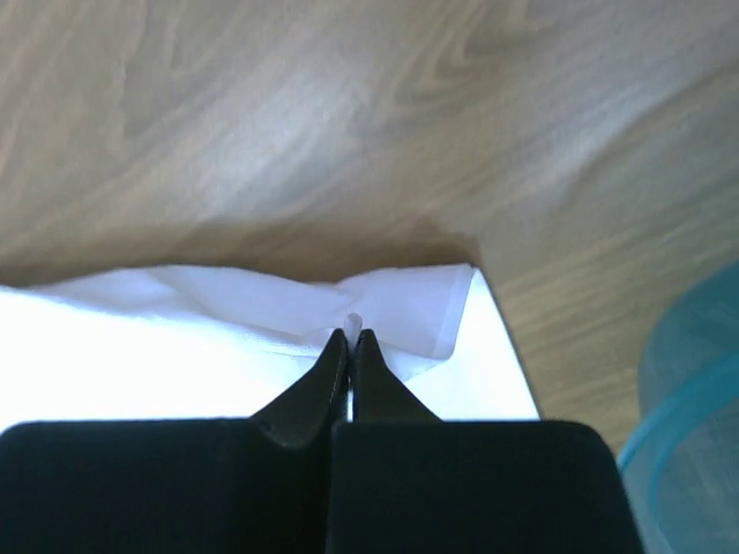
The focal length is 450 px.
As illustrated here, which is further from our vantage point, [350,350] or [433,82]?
[433,82]

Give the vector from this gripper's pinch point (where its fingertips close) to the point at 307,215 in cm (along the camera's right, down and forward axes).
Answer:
(-2.2, -4.8, 4.8)

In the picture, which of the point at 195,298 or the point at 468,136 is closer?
the point at 468,136

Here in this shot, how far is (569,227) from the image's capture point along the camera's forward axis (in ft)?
0.584

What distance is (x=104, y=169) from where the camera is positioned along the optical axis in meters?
0.205

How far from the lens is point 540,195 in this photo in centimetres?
17.4

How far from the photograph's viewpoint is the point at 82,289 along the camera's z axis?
0.238 meters

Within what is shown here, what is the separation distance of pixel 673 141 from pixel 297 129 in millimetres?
137

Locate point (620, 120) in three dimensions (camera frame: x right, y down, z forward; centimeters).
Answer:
(8.6, -5.5, 15.6)

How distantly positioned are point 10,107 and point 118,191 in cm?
5.5

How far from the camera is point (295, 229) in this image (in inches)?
7.94

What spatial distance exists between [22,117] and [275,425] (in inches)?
8.25

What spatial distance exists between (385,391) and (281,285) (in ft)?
0.439

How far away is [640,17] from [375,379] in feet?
0.457

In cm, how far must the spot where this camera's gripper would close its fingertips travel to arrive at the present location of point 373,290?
5.4

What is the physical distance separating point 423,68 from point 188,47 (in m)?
0.090

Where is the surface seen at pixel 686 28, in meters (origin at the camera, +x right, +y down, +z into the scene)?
(0.098, -0.078, 0.140)

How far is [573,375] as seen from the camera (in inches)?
8.40

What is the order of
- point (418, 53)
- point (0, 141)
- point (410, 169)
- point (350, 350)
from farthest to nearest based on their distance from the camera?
point (0, 141) > point (410, 169) > point (418, 53) > point (350, 350)

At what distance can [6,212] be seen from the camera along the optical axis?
228mm

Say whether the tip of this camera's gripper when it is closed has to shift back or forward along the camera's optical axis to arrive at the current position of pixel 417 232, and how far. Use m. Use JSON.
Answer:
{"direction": "forward", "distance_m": 0.043}

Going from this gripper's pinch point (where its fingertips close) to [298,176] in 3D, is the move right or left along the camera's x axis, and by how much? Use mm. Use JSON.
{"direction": "left", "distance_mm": 25}

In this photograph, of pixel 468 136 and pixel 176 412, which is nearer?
pixel 468 136

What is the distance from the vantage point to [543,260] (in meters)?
0.187

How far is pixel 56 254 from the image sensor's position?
236mm

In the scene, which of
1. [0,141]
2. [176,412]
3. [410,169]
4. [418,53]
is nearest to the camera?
[418,53]

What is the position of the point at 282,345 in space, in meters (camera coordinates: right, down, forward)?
(-0.044, 0.032, 0.222)
